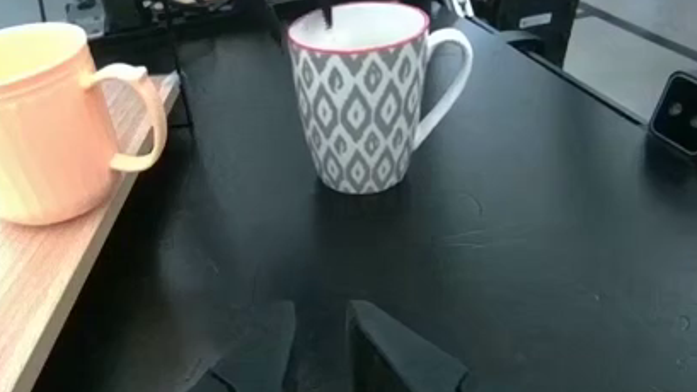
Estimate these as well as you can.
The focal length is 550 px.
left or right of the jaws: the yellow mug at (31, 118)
Left.
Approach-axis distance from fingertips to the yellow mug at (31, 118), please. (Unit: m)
About 0.171 m.
